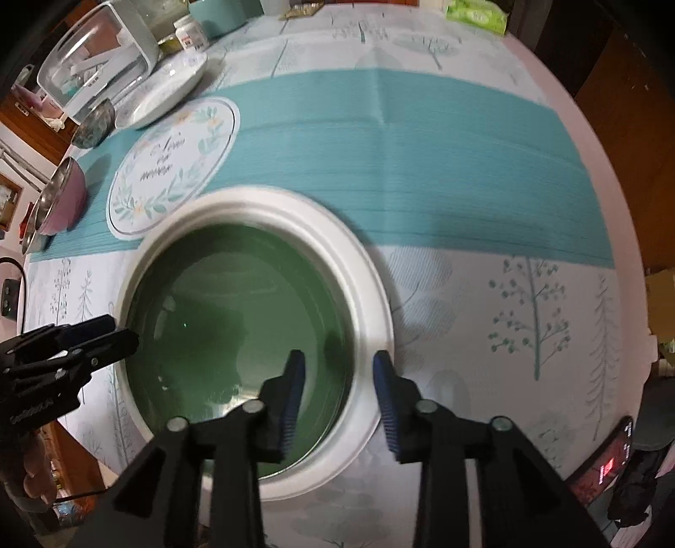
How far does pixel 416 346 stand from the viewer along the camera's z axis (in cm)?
15.6

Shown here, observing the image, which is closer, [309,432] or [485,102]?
[309,432]

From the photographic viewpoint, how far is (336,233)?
15.6cm

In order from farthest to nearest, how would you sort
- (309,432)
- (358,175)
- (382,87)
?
(382,87) > (358,175) > (309,432)

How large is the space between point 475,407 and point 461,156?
197 mm

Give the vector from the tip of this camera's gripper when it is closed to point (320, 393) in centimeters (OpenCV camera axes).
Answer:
(-1.2, 2.6, 1.8)

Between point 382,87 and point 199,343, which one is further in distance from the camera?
point 382,87

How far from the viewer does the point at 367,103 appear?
0.202 metres

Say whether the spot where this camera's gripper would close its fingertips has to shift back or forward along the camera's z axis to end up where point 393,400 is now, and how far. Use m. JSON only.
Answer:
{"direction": "back", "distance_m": 0.043}

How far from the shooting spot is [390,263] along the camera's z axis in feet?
0.552

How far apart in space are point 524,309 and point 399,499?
16.4 cm

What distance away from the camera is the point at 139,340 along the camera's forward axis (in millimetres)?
164

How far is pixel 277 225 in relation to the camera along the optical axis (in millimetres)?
167

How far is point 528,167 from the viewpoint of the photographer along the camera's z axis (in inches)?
6.85

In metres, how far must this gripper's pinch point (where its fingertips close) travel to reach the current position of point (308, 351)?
0.033

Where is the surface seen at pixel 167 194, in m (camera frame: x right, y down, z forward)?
(-0.170, -0.095, 0.203)

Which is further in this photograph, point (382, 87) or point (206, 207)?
point (382, 87)

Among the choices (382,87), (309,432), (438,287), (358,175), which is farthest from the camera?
(382,87)

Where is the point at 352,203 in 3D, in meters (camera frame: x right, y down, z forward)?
(0.010, -0.063, 0.179)

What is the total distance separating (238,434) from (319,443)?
85 millimetres

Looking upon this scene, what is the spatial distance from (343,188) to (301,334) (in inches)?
4.35

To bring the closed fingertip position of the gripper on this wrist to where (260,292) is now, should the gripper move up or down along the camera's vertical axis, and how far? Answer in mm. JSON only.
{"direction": "up", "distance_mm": 35}

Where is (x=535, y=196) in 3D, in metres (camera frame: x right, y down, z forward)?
(0.175, -0.084, 0.168)

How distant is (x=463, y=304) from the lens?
6.24 inches

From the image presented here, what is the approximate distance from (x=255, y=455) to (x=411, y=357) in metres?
0.115

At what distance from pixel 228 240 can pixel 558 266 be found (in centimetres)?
26.2

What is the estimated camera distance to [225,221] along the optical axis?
0.566ft
